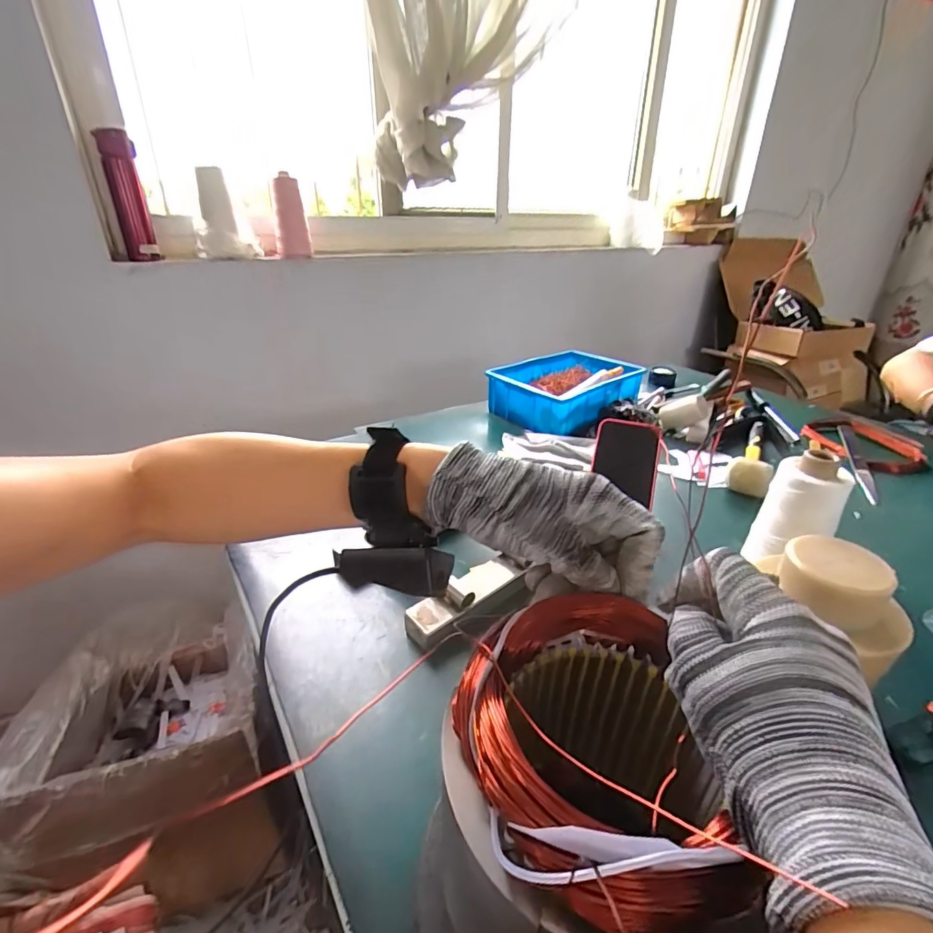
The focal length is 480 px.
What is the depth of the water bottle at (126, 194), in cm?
87.5
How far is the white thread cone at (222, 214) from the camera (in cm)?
97.0
